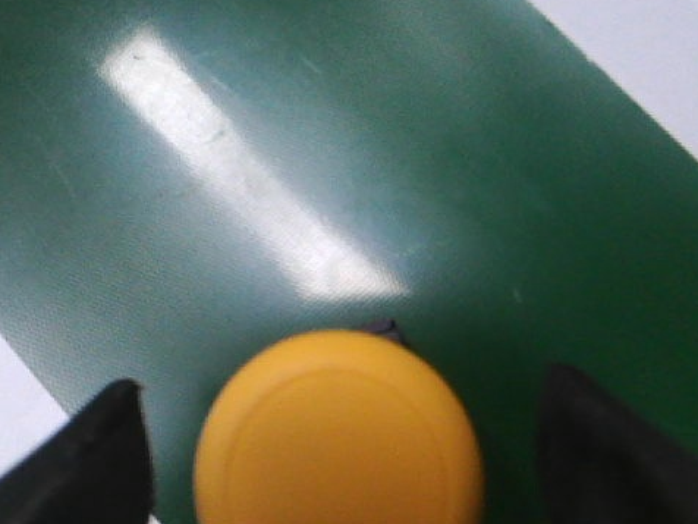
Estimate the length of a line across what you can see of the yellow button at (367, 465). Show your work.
Actual size ≈ 4.3 cm
Edge pixels: (195, 465), (481, 465)
Apparent size = 481 - 195 = 286 px
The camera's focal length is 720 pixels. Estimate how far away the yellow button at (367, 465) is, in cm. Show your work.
Distance from the camera = focal length * actual size / apparent size = 720 * 4.3 / 286 = 10.8 cm
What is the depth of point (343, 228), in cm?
17.4
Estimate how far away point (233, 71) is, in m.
0.180
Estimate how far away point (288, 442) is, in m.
0.106
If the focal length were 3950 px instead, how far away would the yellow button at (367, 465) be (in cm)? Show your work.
Distance from the camera = focal length * actual size / apparent size = 3950 * 4.3 / 286 = 59.4 cm
